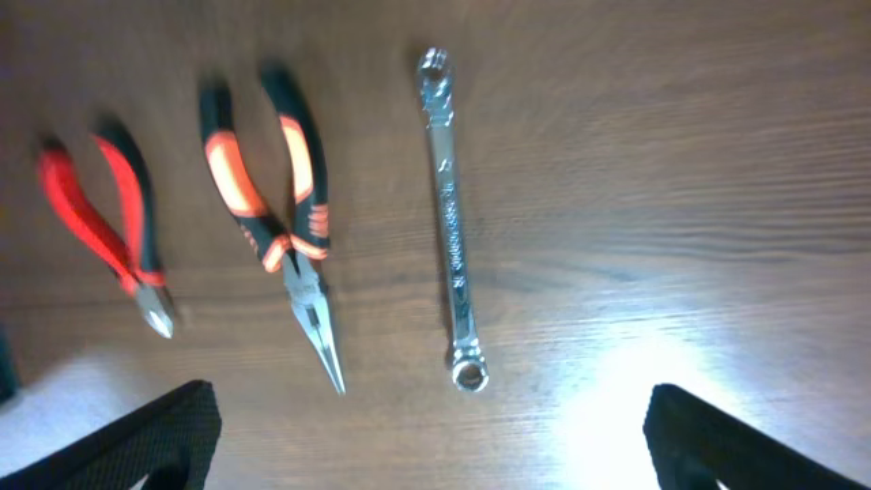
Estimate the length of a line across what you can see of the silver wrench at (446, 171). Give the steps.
Real size ≈ 17.7 cm
Edge pixels: (432, 48), (472, 391)
Size in the image = sqrt((472 - 432)^2 + (391 - 48)^2) = 345 px
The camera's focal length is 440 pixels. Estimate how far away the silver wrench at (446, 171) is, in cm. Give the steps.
Depth = focal length * real size / size in the image = 440 * 17.7 / 345 = 22.6 cm
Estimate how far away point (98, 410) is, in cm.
26.0
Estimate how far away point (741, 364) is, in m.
0.230
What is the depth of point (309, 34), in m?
0.209
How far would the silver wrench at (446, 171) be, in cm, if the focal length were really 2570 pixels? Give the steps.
Depth = focal length * real size / size in the image = 2570 * 17.7 / 345 = 131.9 cm
